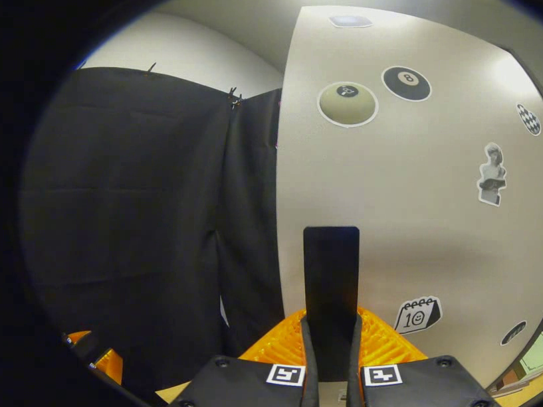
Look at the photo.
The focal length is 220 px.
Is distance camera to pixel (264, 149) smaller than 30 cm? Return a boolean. False
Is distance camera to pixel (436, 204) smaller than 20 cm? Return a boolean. True
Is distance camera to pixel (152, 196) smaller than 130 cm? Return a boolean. True
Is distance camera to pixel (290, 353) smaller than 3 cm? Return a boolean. False
